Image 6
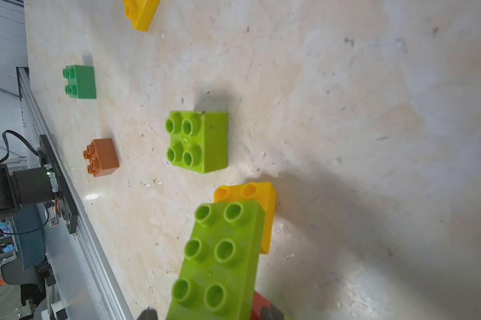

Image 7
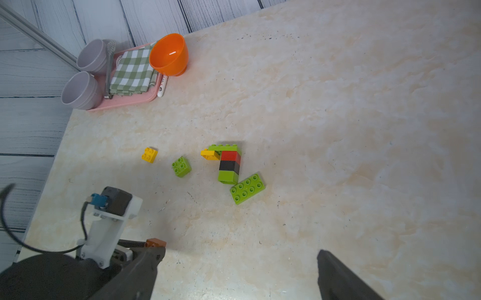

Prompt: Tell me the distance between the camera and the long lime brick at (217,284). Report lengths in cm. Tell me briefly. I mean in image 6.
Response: About 8.7 centimeters from the camera.

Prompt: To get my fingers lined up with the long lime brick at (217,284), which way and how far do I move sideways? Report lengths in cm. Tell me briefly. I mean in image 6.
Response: 0.2 centimeters to the right.

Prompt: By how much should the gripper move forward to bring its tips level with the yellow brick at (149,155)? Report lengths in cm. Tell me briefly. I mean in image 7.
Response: About 31.6 centimeters along the axis.

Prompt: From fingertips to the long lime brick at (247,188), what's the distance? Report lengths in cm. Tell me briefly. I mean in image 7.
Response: 22.7 centimeters away.

